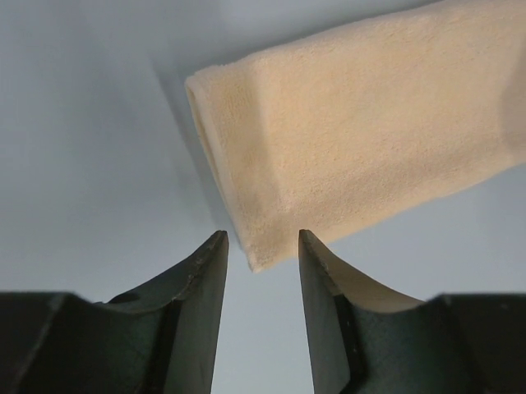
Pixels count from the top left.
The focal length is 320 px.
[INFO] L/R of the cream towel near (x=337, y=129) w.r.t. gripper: Right.
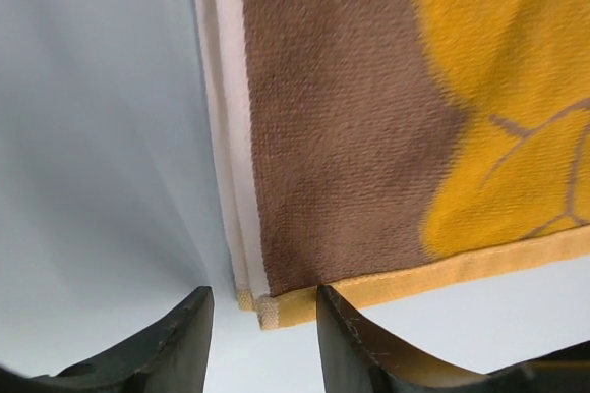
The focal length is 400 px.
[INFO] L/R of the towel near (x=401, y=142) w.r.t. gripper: Right.
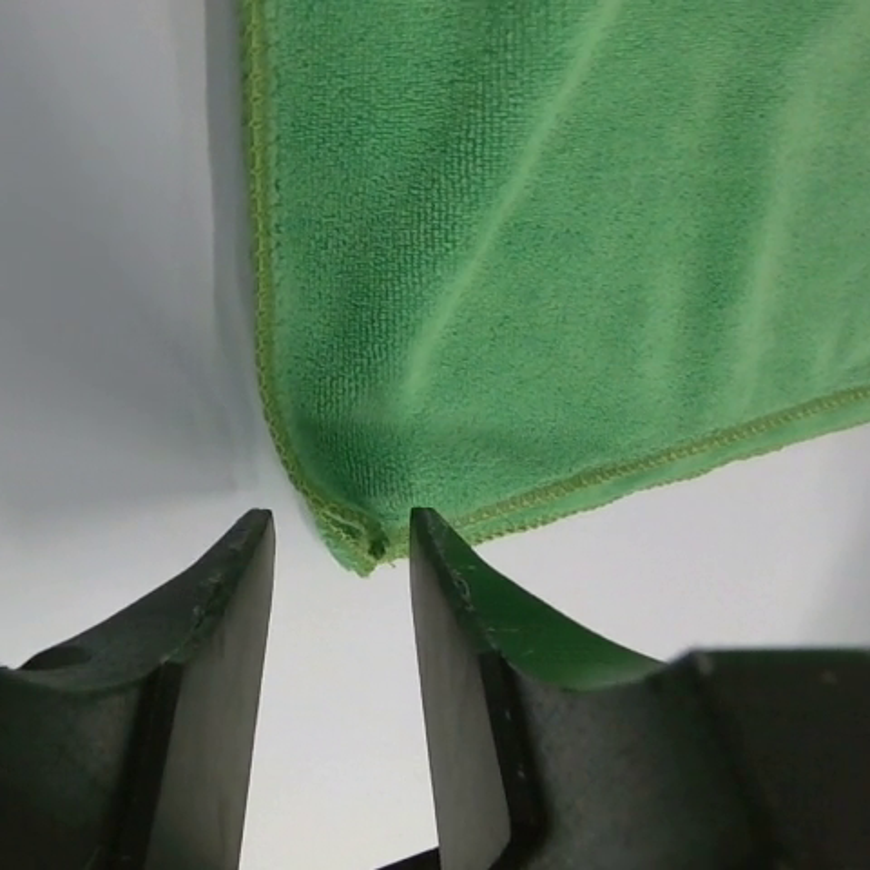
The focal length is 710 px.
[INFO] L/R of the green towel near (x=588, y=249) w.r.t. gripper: Right.
